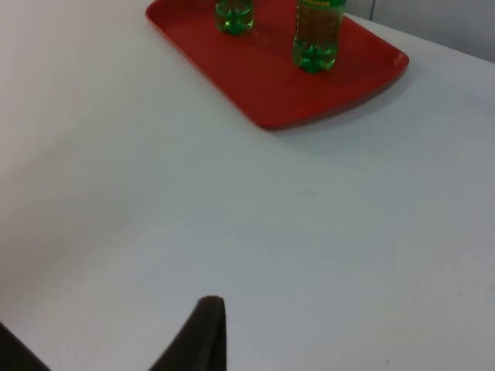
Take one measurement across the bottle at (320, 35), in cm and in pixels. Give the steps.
Actual span ~ 5.6 cm
Endpoints: (295, 33), (338, 37)
Span in the image = sqrt((338 - 295)**2 + (37 - 33)**2) = 43 px
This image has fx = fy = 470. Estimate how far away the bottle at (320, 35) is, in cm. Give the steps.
Distance from the camera = focal length * actual span / span in the image = 470 * 5.6 / 43 = 61.2 cm
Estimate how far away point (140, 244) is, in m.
0.477
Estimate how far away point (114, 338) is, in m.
0.412
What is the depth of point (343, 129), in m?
0.588
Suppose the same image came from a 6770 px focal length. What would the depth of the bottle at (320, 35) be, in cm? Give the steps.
Distance from the camera = focal length * actual span / span in the image = 6770 * 5.6 / 43 = 881.7 cm
